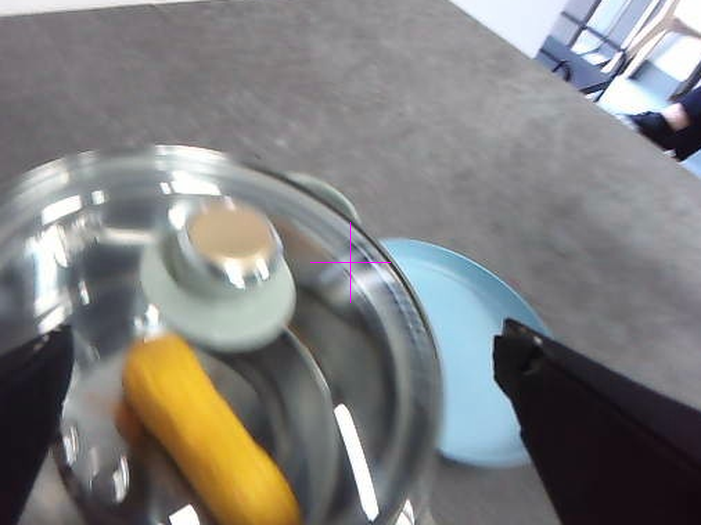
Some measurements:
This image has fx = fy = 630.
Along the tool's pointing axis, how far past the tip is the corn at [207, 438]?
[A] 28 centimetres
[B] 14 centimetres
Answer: [B]
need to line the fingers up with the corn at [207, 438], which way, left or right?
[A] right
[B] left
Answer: [B]
